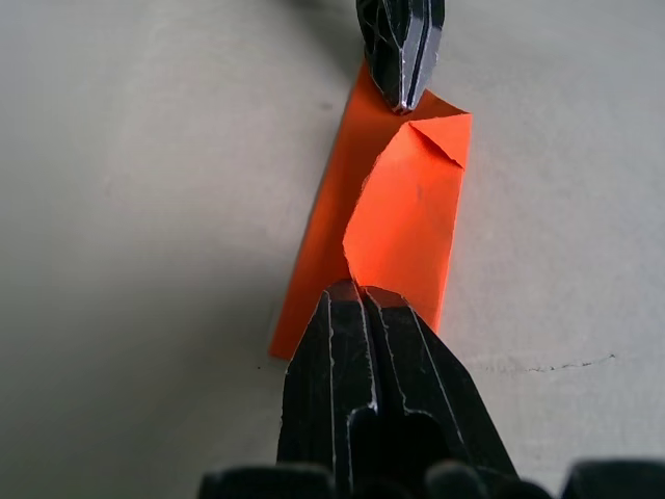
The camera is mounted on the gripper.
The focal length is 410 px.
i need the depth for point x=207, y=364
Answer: 9.2 centimetres.
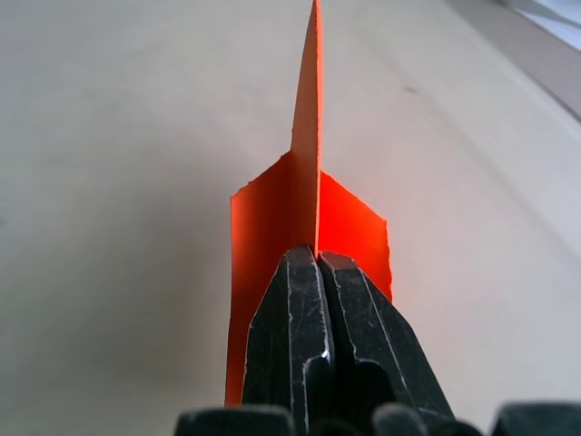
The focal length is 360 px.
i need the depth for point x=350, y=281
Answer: 7.4 centimetres.
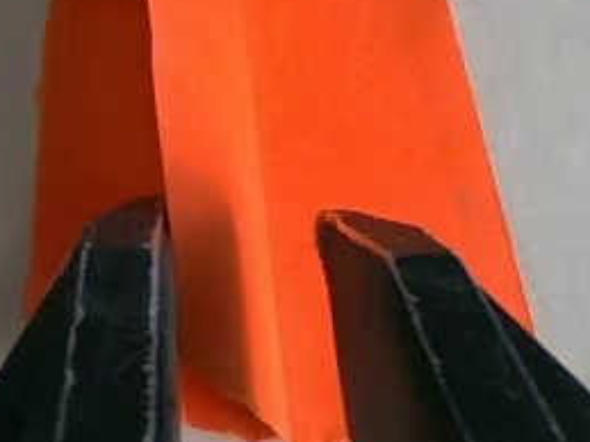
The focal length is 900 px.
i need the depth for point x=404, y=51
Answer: 15.3 centimetres.
